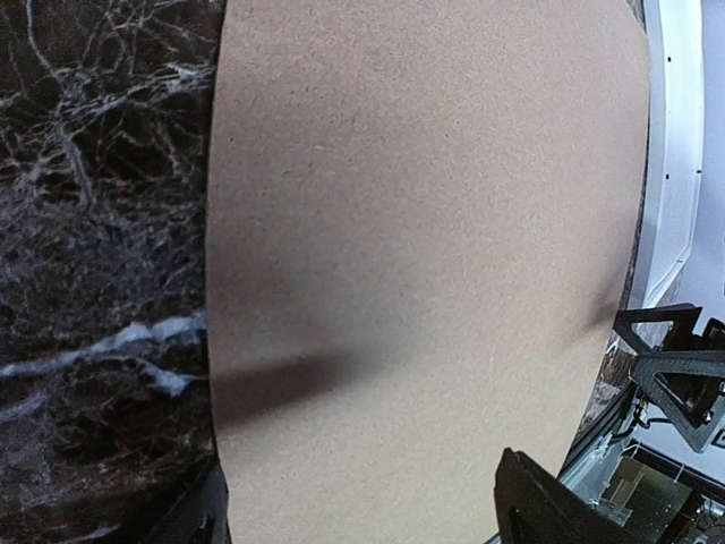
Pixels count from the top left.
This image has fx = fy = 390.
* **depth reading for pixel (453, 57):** 10.1 centimetres
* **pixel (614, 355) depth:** 30.0 centimetres
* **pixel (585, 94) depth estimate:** 15.3 centimetres
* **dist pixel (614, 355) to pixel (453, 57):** 32.4 centimetres
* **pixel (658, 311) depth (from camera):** 24.3 centimetres
